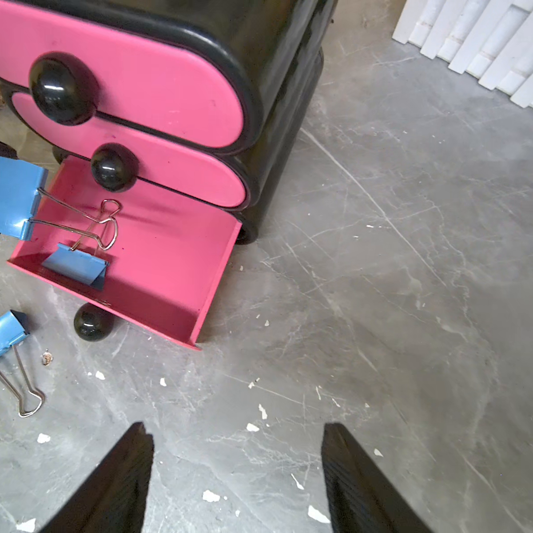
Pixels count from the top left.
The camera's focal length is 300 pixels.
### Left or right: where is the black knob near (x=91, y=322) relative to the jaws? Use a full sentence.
The lateral correction needed for the black knob near (x=91, y=322) is to the left.

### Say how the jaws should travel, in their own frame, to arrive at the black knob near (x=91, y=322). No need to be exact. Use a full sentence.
In the gripper frame, the offset from the fingertips to the black knob near (x=91, y=322) is 11 centimeters left, 5 centimeters down and 13 centimeters forward.

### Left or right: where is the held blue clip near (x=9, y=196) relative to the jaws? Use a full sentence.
The lateral correction needed for the held blue clip near (x=9, y=196) is to the left.

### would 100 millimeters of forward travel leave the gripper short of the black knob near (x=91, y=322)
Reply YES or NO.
YES

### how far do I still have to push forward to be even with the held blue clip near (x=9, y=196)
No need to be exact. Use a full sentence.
Along where the gripper points, the separation between its tips and the held blue clip near (x=9, y=196) is 14 centimeters.

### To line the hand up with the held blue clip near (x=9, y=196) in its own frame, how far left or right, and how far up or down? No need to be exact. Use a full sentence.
The alignment correction needed for the held blue clip near (x=9, y=196) in the end effector's frame is 15 centimeters left and 4 centimeters up.

